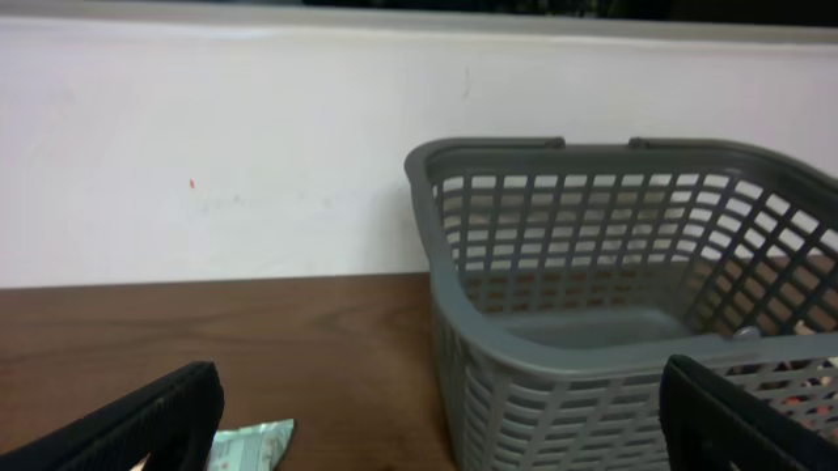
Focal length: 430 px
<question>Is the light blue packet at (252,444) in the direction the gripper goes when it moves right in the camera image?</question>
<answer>No</answer>
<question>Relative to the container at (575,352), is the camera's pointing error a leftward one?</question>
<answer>Yes</answer>
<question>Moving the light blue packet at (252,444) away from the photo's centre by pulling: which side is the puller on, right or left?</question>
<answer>Left</answer>
